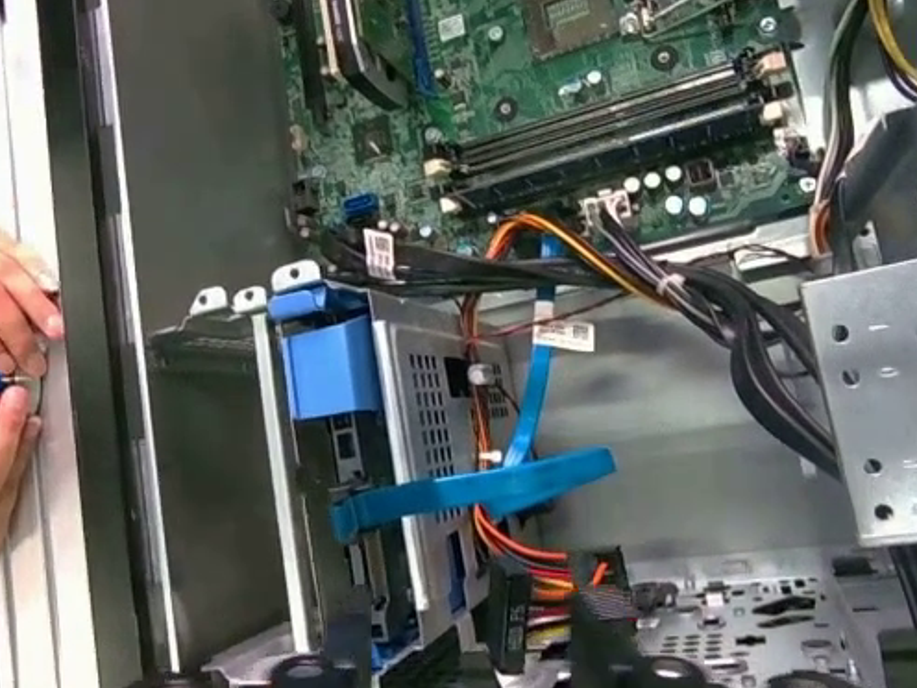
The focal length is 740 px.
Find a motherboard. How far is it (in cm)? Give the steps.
Position in the image: (561, 49)
Endpoints: (288, 74), (788, 44)
Apparent size = sqrt((788 - 288)^2 + (74 - 44)^2) = 501 px
True size ≈ 25.5 cm
Distance = focal length * true size / apparent size = 740 * 25.5 / 501 = 37.7 cm
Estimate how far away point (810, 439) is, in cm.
20.0
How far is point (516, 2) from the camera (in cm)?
36.1
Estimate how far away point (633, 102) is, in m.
0.330
